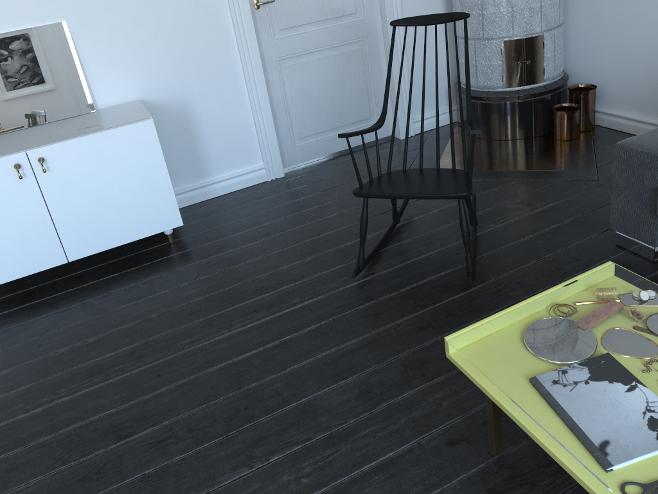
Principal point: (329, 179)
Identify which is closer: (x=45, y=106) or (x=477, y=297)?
(x=477, y=297)

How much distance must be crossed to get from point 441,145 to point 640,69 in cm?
129

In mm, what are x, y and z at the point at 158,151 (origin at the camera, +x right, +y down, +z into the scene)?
(-882, -145, 2925)

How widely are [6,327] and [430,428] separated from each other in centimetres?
204

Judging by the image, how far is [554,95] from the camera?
372 cm

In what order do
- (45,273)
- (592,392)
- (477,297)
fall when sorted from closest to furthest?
(477,297) → (45,273) → (592,392)

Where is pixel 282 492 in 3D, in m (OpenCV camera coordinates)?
(-0.13, 0.89, 1.61)

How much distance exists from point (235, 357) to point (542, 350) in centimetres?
952

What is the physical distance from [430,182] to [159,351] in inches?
53.0

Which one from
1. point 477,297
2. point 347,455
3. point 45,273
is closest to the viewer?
point 347,455

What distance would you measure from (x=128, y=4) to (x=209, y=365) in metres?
2.08

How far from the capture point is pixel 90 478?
176 cm

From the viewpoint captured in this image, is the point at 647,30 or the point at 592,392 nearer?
the point at 647,30

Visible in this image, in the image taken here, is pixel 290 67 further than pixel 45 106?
Yes

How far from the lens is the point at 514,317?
35.0 ft

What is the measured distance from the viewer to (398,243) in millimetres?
2790

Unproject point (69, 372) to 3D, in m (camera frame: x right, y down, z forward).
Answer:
(-1.04, 0.77, 2.27)

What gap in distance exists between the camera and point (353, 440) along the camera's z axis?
174 centimetres

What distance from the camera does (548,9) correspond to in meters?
3.53

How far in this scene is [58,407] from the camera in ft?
6.85

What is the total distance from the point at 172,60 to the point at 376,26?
141 cm

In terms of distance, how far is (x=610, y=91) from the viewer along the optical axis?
3650 millimetres

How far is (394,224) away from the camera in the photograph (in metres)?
2.89
